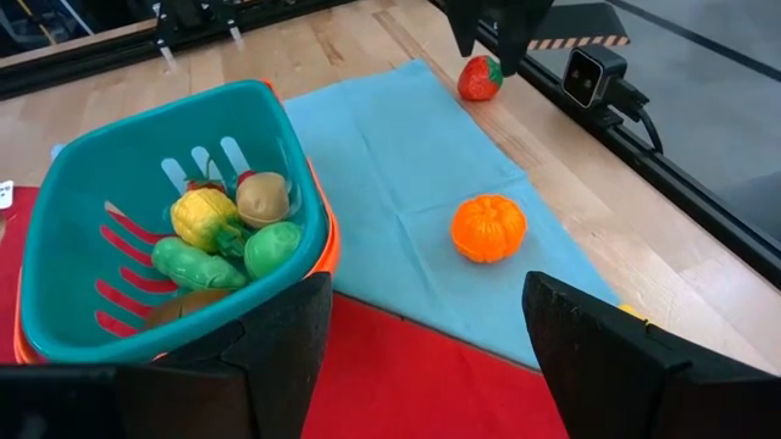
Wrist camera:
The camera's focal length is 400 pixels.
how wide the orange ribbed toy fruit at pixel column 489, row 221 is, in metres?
0.052 m
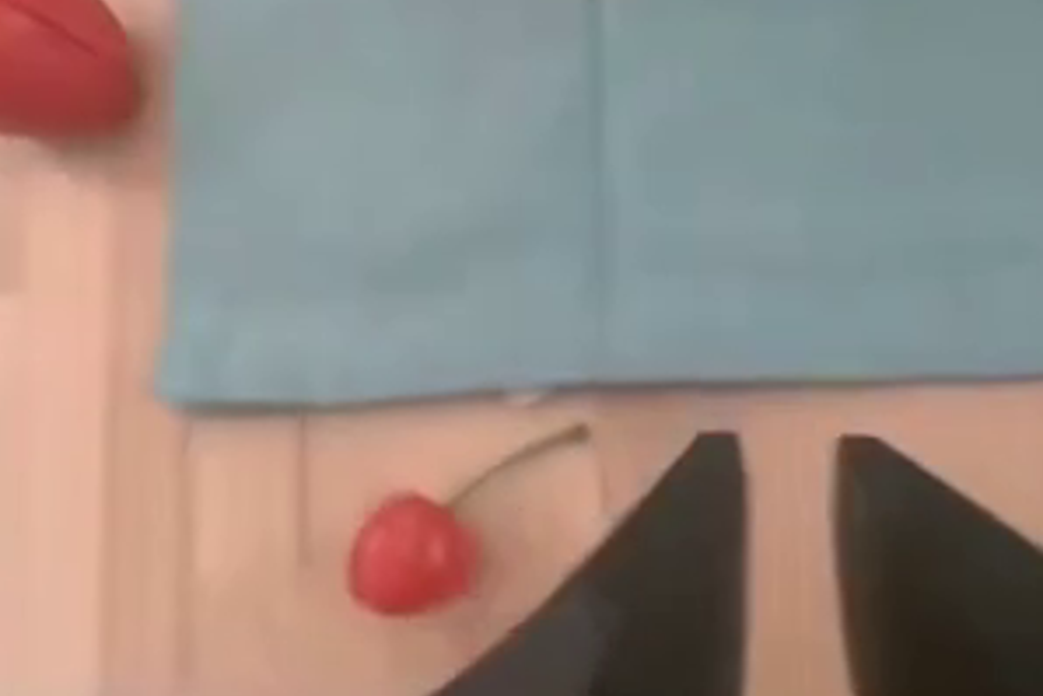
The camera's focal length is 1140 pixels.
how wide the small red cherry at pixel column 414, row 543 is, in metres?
0.024 m
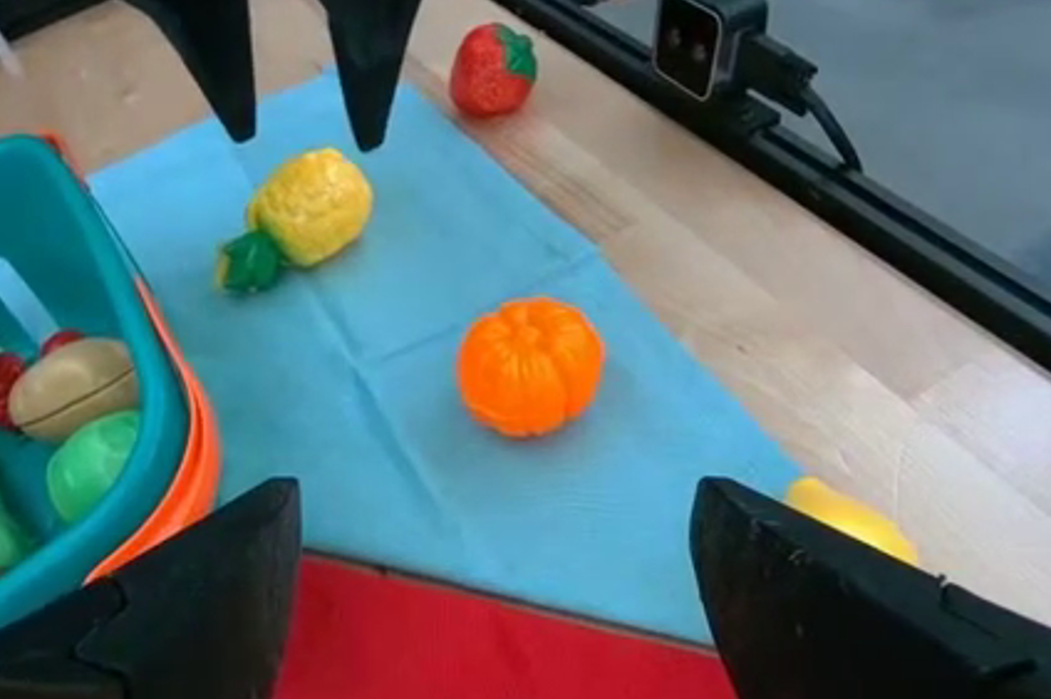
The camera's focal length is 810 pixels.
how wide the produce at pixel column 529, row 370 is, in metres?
0.050 m
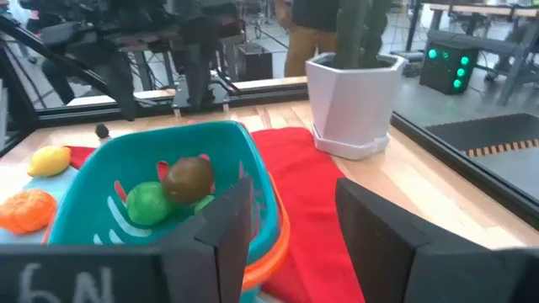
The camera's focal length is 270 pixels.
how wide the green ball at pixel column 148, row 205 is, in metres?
0.044 m
